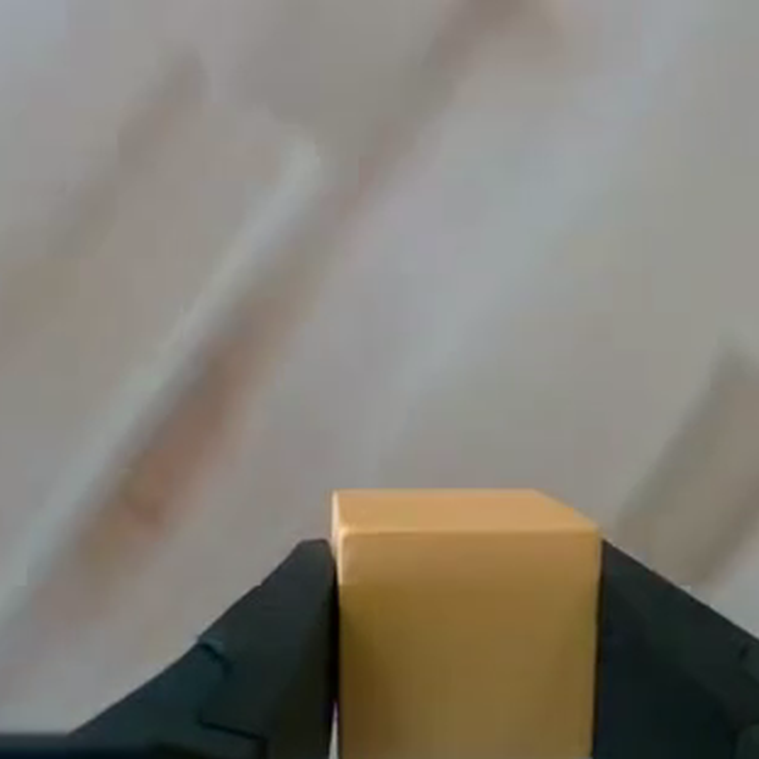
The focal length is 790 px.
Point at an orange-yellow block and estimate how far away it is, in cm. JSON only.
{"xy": [467, 564], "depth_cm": 8.7}
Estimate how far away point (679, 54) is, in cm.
17.4
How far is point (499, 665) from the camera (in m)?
0.088
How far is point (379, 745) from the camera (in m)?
0.089
